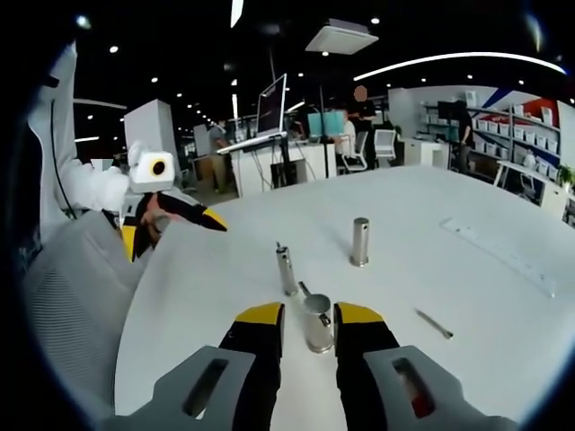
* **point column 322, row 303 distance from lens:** 12cm
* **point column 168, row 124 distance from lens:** 349cm
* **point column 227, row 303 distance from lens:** 21cm
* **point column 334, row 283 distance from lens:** 22cm
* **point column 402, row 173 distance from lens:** 67cm
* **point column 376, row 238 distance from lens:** 30cm
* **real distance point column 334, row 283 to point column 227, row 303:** 14cm
